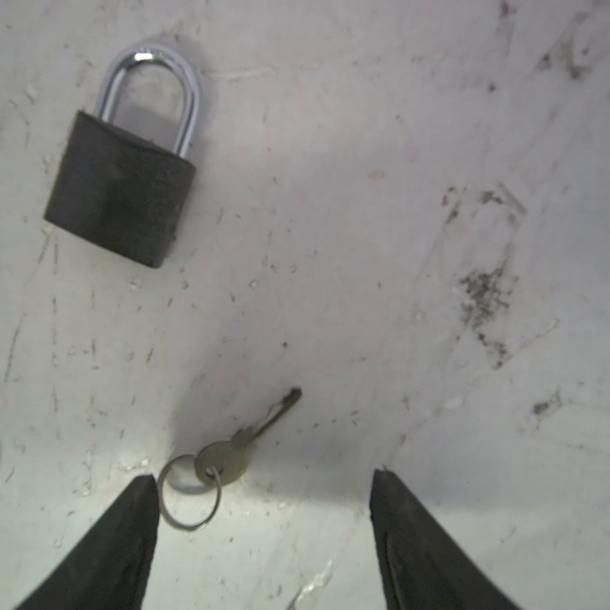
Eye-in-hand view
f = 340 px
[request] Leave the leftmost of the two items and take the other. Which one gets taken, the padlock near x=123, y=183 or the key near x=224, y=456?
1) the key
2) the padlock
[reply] 1)
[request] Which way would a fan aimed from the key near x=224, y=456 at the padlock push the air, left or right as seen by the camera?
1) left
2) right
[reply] 1)
